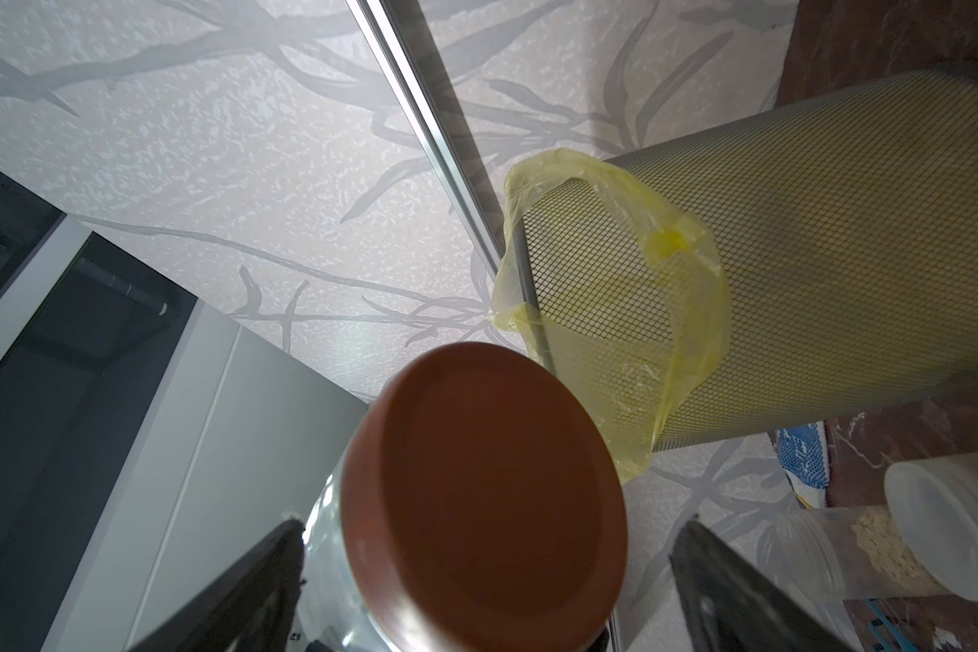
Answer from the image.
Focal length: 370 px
[INFO] range to the brown lid located at (x=485, y=513) from gripper tips: 1.0 cm
